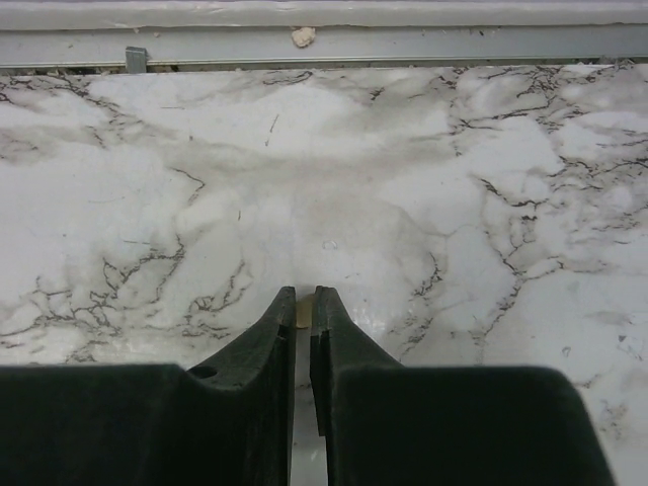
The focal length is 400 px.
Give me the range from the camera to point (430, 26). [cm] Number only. 18.6
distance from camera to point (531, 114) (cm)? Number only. 17.9
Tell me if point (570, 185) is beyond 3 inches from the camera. yep
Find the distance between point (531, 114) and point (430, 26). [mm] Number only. 62
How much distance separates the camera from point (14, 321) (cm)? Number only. 14.4
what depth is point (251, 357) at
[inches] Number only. 3.2
